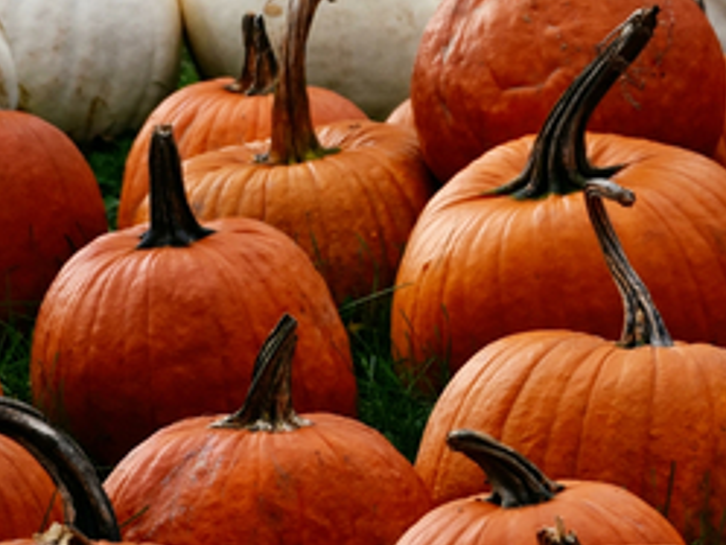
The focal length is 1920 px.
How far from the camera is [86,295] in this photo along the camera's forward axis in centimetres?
316

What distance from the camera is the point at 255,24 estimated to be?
4.00 meters

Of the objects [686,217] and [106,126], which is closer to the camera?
[686,217]

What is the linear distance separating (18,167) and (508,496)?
5.82ft

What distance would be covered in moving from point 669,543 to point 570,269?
83 centimetres

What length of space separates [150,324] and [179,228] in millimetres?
180

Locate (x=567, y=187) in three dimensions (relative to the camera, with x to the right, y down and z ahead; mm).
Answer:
(340, -141, 3198)

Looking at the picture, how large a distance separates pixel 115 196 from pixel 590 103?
2055 millimetres

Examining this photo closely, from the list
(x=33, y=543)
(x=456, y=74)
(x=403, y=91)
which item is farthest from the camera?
(x=403, y=91)

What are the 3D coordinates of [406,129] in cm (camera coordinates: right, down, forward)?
(9, -30, 405)

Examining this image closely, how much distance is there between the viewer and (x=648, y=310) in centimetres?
271

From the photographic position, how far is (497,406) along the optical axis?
2734mm

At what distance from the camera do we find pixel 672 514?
8.73 feet

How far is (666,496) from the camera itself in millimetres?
2652

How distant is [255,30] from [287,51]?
50 cm

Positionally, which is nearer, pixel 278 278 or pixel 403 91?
pixel 278 278

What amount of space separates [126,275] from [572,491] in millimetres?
1027

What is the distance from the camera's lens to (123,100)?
527cm

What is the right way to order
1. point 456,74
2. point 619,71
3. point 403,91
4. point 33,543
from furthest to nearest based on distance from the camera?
point 403,91 → point 456,74 → point 619,71 → point 33,543

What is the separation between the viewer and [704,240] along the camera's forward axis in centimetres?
317

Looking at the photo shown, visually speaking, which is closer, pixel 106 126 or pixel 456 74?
pixel 456 74

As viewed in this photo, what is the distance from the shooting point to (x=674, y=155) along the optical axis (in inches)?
131

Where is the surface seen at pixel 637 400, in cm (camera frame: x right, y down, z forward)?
(38, 18, 265)
